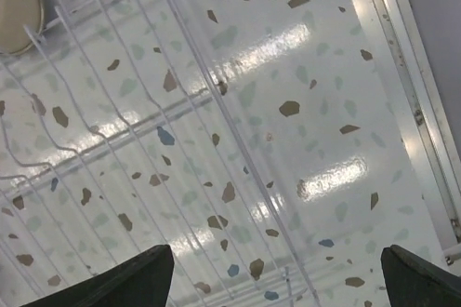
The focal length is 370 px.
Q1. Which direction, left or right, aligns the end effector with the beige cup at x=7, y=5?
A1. Left.

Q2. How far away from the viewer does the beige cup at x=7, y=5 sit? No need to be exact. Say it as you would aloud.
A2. Two hundred sixty-six millimetres.

